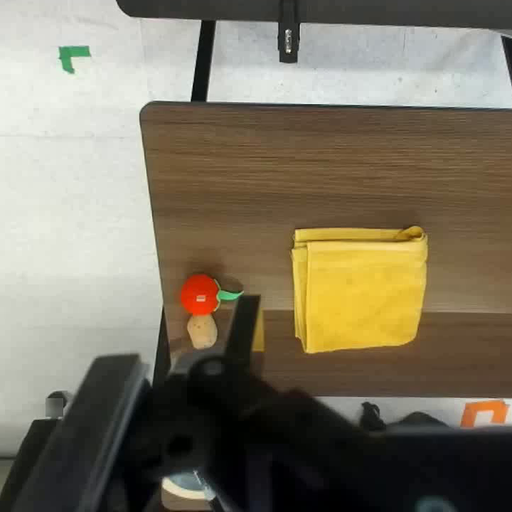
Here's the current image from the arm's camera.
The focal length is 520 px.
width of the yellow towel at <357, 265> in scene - 17.6 cm
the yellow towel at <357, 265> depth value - 68.8 cm
